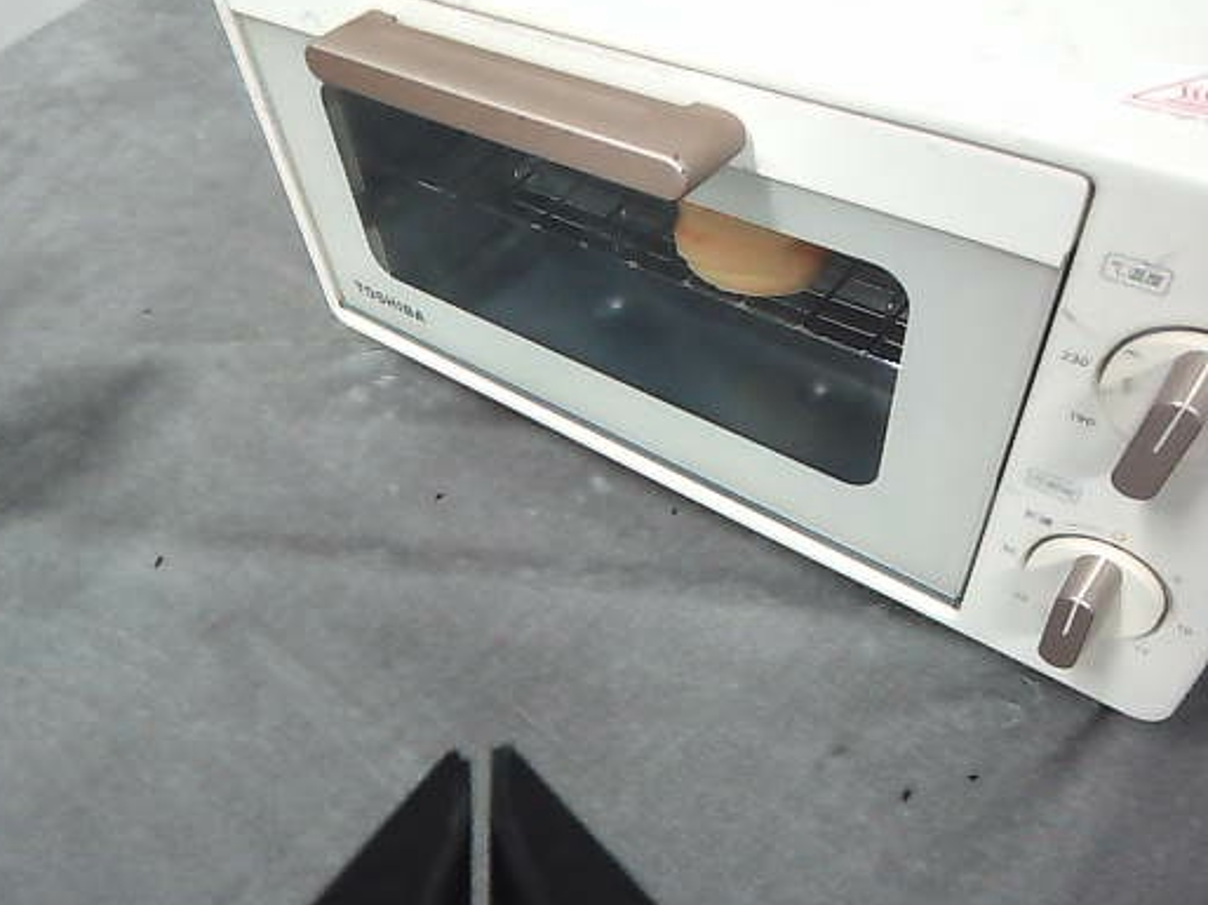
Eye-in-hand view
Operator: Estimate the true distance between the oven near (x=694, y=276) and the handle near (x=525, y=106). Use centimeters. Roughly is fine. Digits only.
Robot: 9
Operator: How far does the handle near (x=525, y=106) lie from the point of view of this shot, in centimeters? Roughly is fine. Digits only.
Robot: 28
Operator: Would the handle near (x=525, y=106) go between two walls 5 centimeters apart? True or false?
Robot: True
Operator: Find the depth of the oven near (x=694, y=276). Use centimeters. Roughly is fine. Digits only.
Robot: 35
